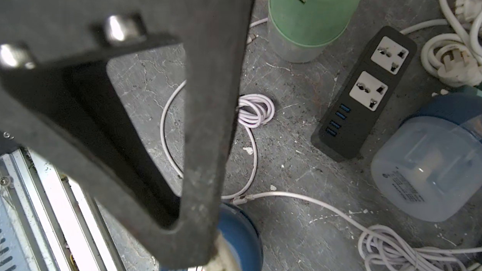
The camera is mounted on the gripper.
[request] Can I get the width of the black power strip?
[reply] 2.1 inches.
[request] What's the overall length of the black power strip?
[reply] 6.4 inches.
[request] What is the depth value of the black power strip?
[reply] 11.6 inches.
